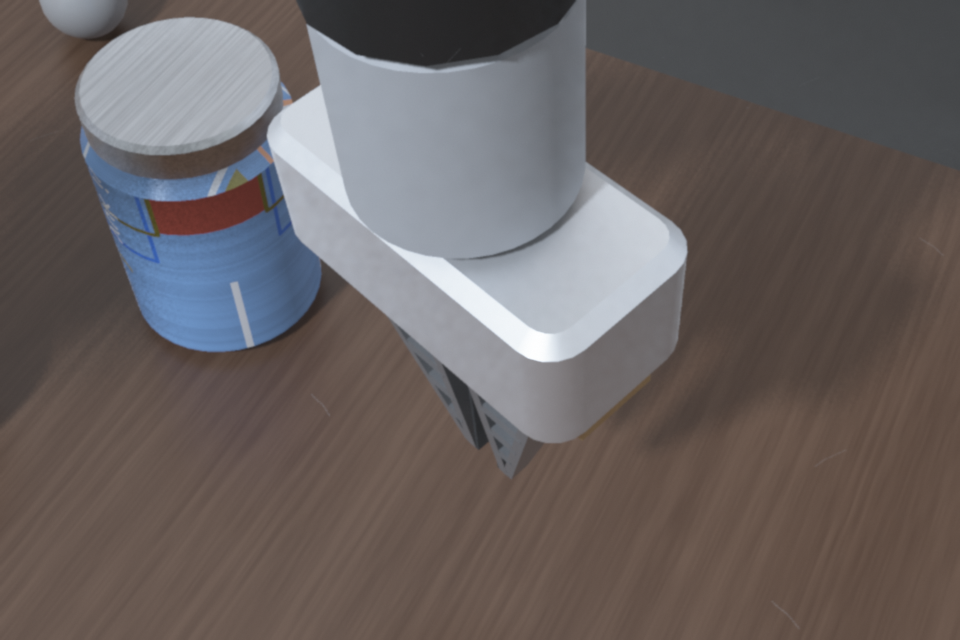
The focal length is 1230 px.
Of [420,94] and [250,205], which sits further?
[250,205]

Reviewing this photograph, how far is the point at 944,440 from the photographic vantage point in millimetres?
447

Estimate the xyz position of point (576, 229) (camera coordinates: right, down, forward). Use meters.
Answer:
(0.019, -0.018, 0.246)

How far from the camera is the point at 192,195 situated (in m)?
0.401

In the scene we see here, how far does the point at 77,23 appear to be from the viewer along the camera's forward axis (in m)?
0.564

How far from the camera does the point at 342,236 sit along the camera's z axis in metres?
0.269

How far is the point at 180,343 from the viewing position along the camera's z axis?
1.532 ft

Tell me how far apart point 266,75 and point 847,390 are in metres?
0.240

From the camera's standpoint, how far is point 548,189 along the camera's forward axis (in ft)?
0.765

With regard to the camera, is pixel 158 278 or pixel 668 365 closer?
pixel 158 278

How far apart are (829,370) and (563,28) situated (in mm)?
293

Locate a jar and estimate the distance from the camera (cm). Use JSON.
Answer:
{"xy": [196, 181], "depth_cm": 40.0}

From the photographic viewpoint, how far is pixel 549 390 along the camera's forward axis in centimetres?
24.0

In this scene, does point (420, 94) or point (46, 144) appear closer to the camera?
point (420, 94)

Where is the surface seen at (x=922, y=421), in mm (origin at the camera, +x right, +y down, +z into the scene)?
(162, 37, 452)

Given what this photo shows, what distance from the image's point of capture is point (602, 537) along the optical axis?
16.69 inches

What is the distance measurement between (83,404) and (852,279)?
0.994ft

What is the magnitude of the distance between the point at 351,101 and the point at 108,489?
0.267 m
